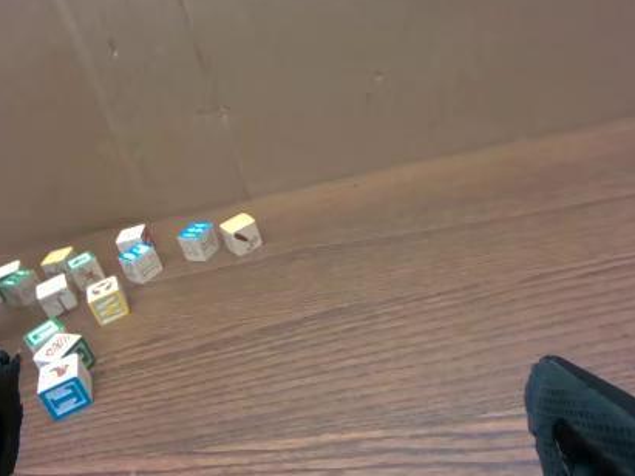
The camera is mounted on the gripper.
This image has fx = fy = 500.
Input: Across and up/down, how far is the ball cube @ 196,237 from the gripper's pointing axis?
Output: left: 3.8 inches and down: 7.4 inches
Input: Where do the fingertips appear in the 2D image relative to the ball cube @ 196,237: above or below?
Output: below
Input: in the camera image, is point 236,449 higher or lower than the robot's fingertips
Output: lower
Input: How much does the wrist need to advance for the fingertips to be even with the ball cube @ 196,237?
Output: 15.3 inches
